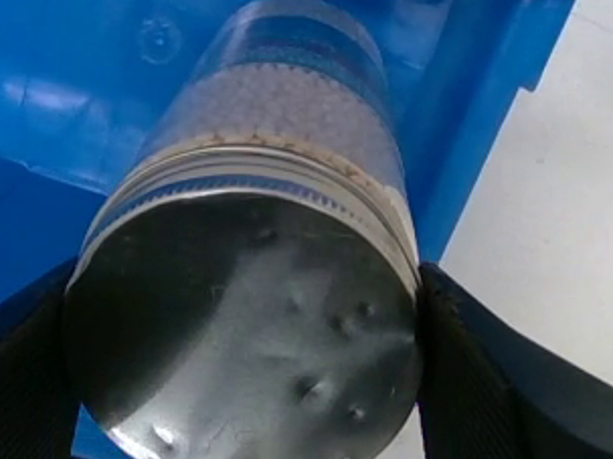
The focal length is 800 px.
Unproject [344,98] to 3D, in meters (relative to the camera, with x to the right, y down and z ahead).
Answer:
(0.008, -0.027, 0.162)

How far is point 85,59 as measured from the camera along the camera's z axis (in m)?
0.28

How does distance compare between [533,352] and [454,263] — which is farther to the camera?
[454,263]

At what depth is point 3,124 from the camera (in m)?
0.29

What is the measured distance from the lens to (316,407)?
126 millimetres

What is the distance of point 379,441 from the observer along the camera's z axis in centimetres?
12.8

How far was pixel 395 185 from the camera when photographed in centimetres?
14.5

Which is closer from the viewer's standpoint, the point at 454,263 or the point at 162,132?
the point at 162,132

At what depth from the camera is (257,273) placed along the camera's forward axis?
0.390 ft

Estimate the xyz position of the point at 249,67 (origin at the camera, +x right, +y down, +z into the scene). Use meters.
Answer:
(-0.012, -0.035, 0.167)

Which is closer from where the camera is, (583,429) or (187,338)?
(583,429)

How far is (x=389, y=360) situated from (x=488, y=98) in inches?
5.00

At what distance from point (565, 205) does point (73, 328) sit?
0.22m

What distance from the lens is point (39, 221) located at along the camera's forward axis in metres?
0.27

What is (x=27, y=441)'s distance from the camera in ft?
0.37

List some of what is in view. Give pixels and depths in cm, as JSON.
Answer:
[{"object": "silver cap", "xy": [245, 322], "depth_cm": 12.2}]

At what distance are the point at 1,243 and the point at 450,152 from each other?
14.4 cm
